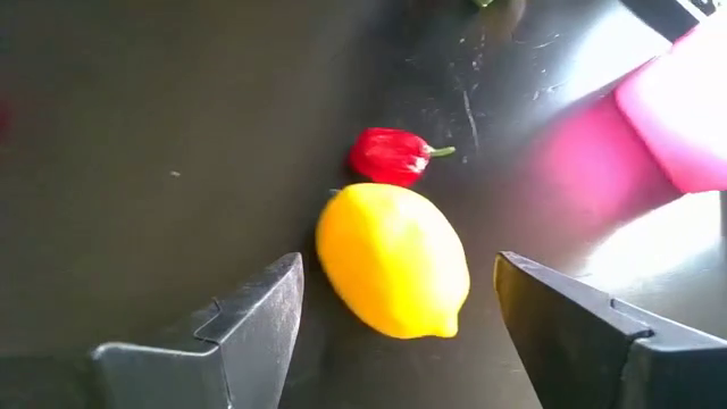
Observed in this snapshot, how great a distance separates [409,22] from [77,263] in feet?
0.723

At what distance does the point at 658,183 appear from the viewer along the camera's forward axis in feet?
0.999

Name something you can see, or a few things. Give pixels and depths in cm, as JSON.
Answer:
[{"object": "red pepper", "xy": [390, 153], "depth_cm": 17.7}, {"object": "lemon", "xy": [393, 261], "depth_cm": 13.4}]

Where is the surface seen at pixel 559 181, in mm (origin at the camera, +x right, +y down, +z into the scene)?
(129, -17, 251)

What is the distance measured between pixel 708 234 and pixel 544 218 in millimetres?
195

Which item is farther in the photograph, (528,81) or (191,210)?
(528,81)

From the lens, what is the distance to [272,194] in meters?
0.166

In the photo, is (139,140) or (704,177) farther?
(704,177)

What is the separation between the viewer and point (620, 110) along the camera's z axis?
0.314 m

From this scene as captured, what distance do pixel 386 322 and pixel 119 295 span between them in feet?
0.317

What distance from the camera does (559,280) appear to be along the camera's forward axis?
0.279 feet

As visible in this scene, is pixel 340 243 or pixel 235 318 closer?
pixel 235 318

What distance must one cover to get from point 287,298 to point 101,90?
0.130 metres

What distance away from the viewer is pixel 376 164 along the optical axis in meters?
0.176

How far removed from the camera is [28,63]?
5.60 inches

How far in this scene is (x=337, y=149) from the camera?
0.187 metres

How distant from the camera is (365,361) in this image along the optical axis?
159 mm

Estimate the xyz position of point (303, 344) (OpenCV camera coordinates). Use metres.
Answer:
(-0.027, 0.057, 0.151)
